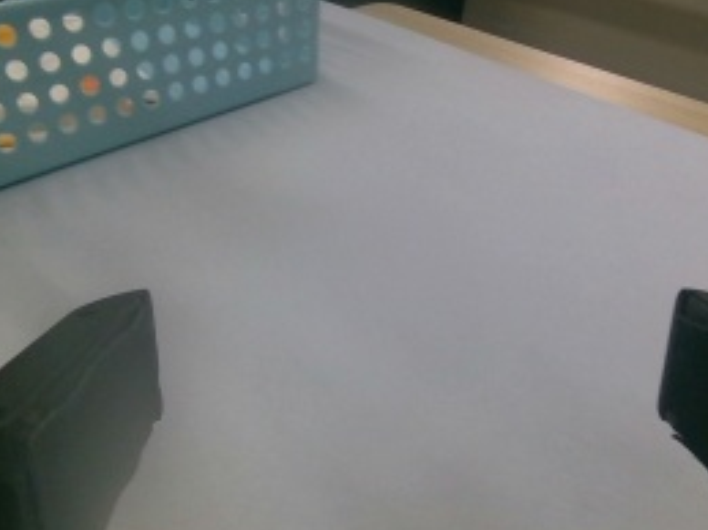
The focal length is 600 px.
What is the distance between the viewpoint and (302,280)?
0.243m

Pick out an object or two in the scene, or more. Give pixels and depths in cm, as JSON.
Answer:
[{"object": "basket", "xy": [56, 75], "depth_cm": 27.9}]

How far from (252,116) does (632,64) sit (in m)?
1.264

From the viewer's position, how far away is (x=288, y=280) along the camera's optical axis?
242 mm

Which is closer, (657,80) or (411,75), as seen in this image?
(411,75)

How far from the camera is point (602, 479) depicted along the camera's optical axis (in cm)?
17.4

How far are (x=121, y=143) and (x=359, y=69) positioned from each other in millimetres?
174

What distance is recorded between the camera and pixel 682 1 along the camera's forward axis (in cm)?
122.2

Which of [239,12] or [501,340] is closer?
[501,340]

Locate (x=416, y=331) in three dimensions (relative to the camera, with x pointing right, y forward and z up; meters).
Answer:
(0.023, 0.220, -0.025)

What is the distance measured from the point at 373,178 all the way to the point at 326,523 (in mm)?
182

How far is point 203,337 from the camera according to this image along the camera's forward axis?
21.8cm

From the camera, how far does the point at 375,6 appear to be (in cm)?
59.4

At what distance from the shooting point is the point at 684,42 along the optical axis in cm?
125.4

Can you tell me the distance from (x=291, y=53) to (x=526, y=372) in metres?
0.253

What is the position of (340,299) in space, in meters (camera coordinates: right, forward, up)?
(-0.005, 0.234, -0.014)

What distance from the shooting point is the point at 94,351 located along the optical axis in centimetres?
7.3

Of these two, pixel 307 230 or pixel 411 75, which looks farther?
pixel 411 75
